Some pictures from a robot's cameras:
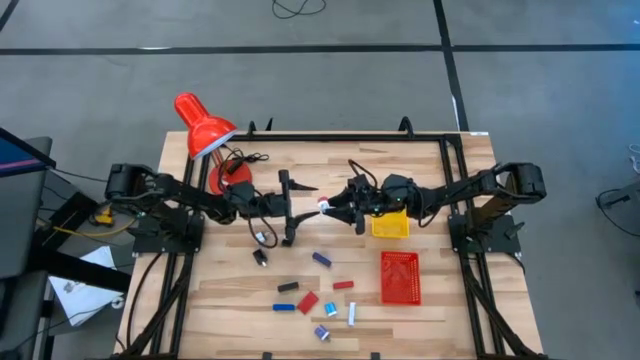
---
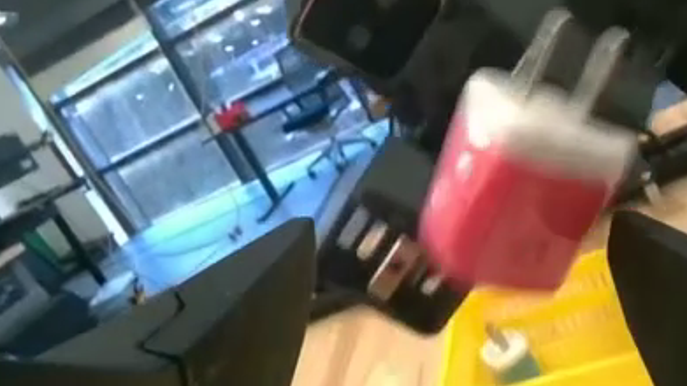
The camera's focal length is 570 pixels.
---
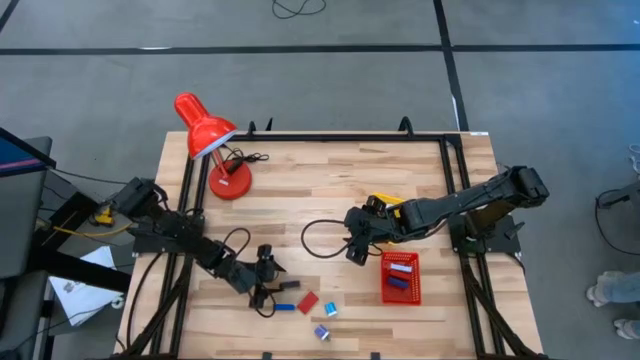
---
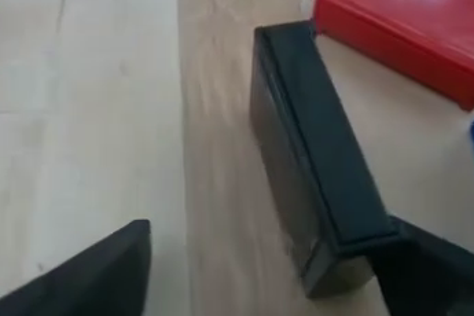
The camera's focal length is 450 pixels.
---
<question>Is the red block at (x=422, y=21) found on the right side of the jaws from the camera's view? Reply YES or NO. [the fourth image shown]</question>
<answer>YES.</answer>
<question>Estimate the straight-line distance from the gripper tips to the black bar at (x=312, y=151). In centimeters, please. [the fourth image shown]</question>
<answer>2.8 cm.</answer>
